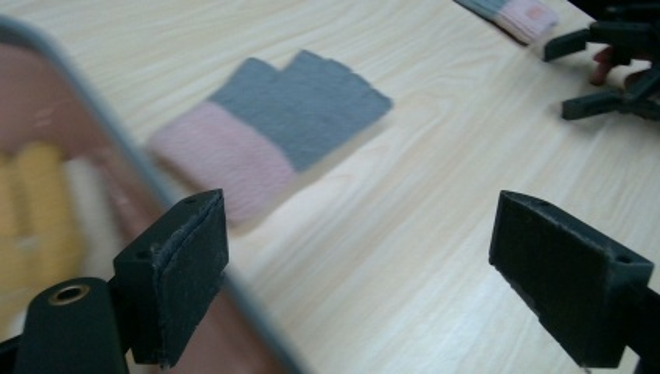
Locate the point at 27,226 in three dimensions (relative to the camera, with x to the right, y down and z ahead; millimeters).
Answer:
(-131, 18, 146)

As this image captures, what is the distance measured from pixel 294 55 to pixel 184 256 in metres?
0.255

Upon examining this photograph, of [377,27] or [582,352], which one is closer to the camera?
[582,352]

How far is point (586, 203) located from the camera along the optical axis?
287 millimetres

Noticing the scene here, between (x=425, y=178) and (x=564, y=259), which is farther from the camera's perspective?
(x=425, y=178)

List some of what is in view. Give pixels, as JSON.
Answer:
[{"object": "tray", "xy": [123, 222]}]

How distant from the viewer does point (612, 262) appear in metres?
0.060

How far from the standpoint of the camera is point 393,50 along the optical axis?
0.323m

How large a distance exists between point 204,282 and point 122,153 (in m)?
0.073

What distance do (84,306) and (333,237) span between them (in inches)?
6.68

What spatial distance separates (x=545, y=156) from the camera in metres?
0.303

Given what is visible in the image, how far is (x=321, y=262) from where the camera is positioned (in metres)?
0.209

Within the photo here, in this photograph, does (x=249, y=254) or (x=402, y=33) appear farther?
(x=402, y=33)

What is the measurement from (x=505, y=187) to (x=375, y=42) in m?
0.177

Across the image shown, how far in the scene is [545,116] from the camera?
1.088 feet

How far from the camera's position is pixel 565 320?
7.0 centimetres

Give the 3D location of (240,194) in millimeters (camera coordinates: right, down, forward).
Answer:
(-53, 5, 202)

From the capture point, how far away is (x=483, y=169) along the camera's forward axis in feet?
0.911
